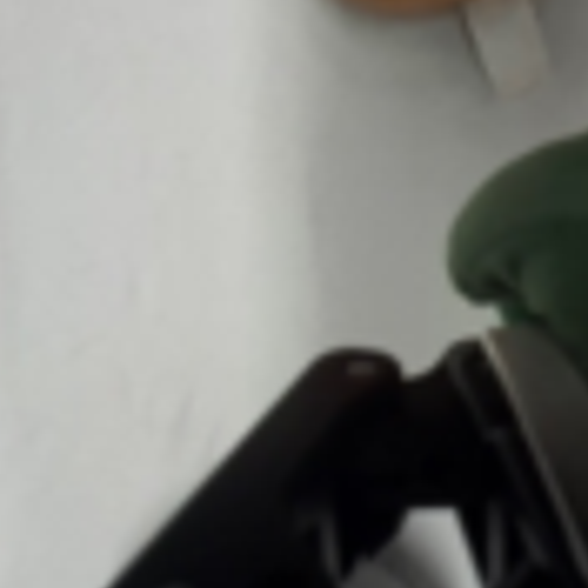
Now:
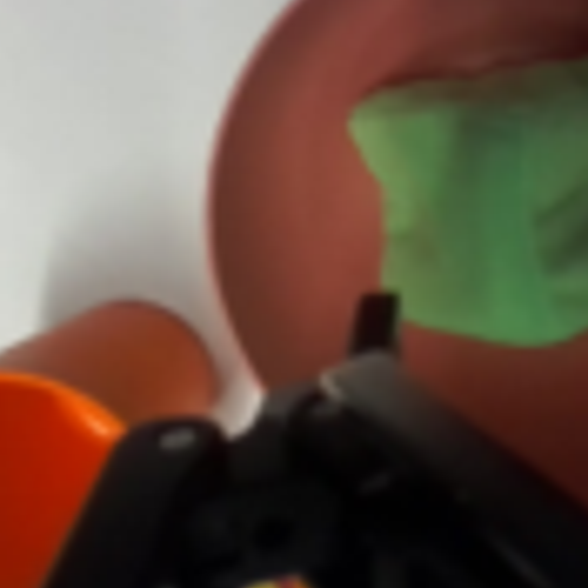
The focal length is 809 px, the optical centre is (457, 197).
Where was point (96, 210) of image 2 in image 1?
out of view
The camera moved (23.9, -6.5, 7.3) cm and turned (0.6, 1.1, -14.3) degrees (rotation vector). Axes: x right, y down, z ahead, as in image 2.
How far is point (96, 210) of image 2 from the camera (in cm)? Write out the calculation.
In image 1: out of view, so can't triangulate
Estimated depth ≈ 27.6 cm
